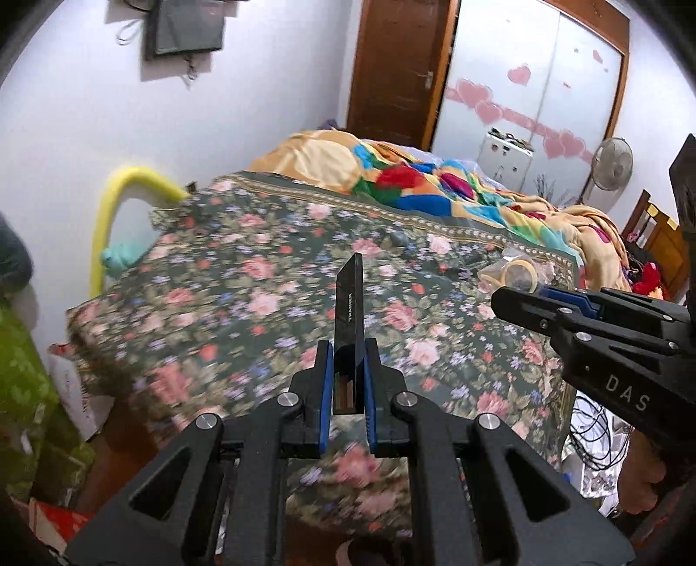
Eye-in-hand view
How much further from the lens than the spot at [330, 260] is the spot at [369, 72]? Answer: around 1.56 meters
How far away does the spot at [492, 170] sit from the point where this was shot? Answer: around 1.50 meters
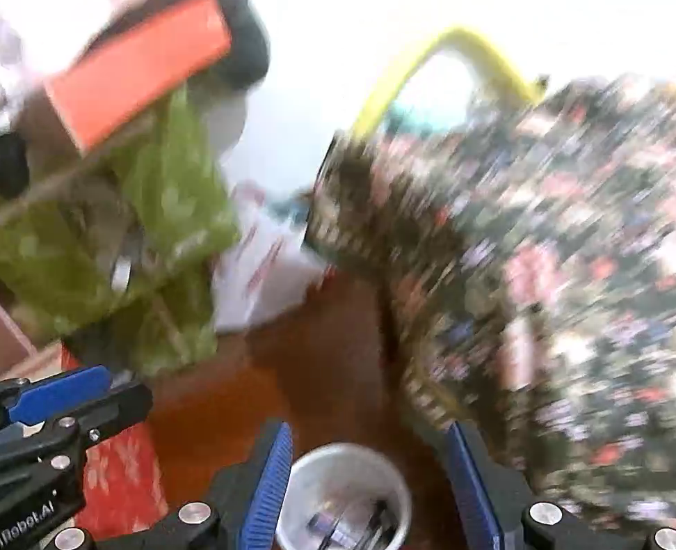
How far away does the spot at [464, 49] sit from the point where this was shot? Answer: around 1.03 meters
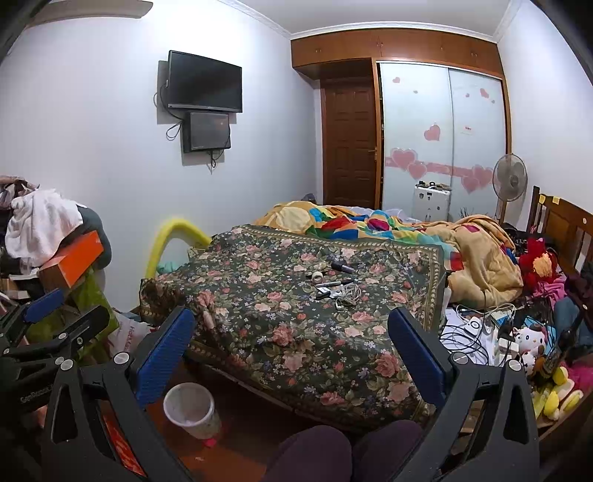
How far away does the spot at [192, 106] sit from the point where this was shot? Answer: around 1.19 meters
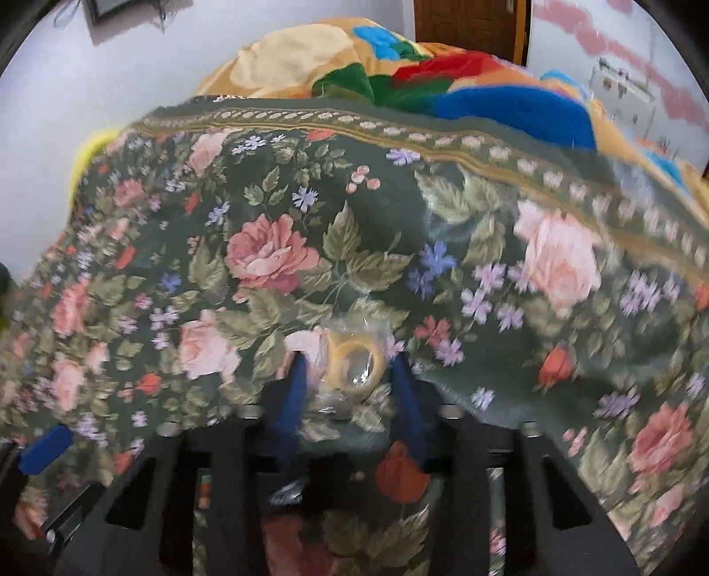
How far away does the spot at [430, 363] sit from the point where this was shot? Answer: around 0.13 meters
